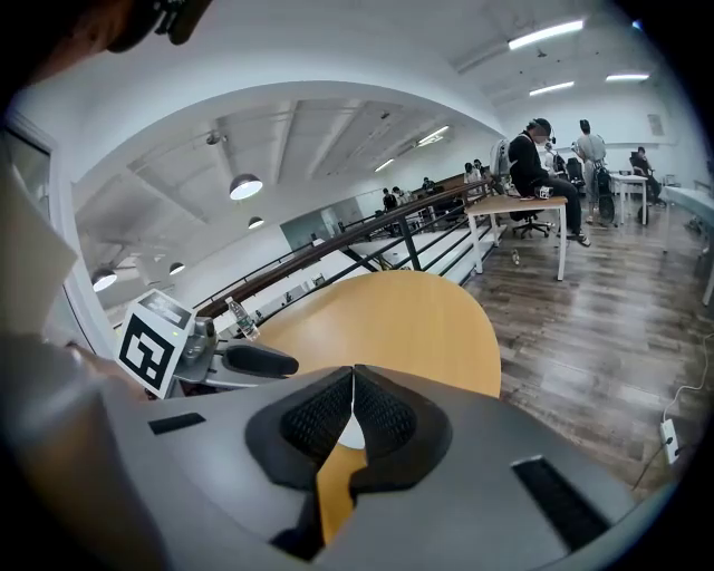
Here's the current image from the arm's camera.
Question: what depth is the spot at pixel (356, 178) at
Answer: The spot at pixel (356, 178) appears at a camera distance of 21.5 ft.

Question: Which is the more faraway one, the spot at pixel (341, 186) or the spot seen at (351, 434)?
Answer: Out of the spot at pixel (341, 186) and the spot seen at (351, 434), the one further from the camera is the spot at pixel (341, 186).

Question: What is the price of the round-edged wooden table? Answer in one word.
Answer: Unknown

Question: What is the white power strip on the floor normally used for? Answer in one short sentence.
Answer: It is used to supply electricity to several devices from one outlet.

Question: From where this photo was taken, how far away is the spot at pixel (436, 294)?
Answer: The depth of the spot at pixel (436, 294) is 1.6 ft.

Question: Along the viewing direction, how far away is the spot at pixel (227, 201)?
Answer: As far as I can tell, the spot at pixel (227, 201) is 14.8 ft from the camera.

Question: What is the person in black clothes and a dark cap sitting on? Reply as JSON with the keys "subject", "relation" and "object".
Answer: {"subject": "person in black clothes and a dark cap", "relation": "on", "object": "table"}

